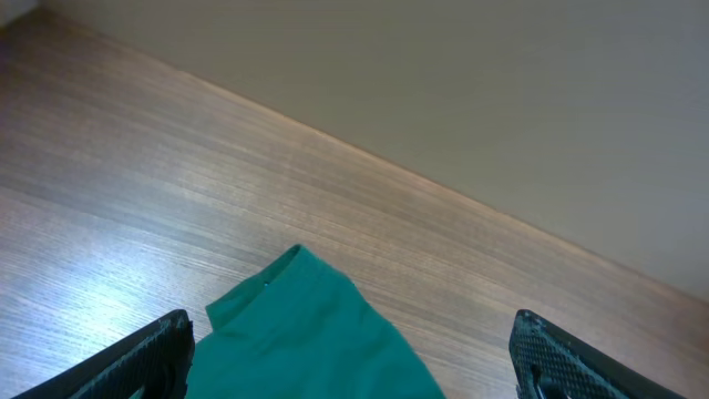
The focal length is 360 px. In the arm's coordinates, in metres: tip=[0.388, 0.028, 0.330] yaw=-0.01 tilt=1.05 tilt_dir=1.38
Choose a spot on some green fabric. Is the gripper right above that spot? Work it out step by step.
Green fabric: pixel (301, 343)
Where the gripper would land: below the picture
Error right in the picture: about 0.042 m
Error up in the picture: about 0.060 m
Picture right, in the arm's axes = (cos(yaw), sin(yaw)) = (cos(-0.01), sin(-0.01)) = (1.000, -0.010)
Picture up, in the arm's axes = (-sin(yaw), cos(yaw)) = (0.010, 1.000)
Move = error right * picture right + error up * picture up = 0.042 * (1.000, -0.010) + 0.060 * (0.010, 1.000) = (0.043, 0.060) m
Target = tip + move = (0.388, 0.028) + (0.043, 0.060) = (0.431, 0.088) m
Distance to move = sqrt(0.043^2 + 0.060^2) = 0.074 m
Lined up (within 0.02 m)? 0.074 >= 0.02, so no
